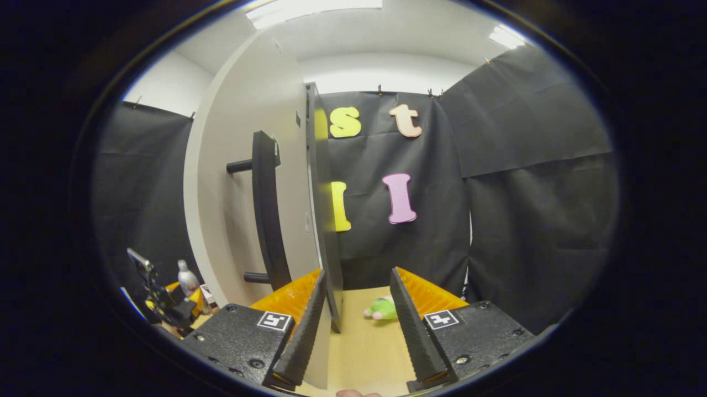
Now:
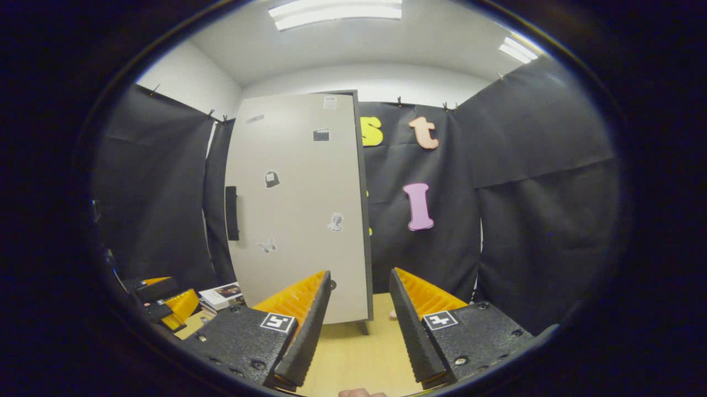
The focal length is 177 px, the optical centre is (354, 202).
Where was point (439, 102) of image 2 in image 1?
[424, 89]
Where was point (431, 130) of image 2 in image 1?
[413, 117]
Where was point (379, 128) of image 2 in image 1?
[357, 118]
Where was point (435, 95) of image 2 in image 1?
[419, 82]
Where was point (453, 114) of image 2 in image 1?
[439, 100]
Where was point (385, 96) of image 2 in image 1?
[364, 85]
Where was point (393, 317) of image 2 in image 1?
[370, 316]
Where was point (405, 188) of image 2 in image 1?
[385, 180]
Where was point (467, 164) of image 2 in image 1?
[452, 152]
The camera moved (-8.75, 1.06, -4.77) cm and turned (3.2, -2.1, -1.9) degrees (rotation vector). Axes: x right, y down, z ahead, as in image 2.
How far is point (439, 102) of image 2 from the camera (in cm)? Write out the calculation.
Match in image 1: (424, 89)
Lens distortion: too large to triangulate
Depth ≈ 102.0 cm
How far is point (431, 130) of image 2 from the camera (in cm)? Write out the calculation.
Match in image 1: (413, 117)
Lens distortion: too large to triangulate
Depth ≈ 98.9 cm
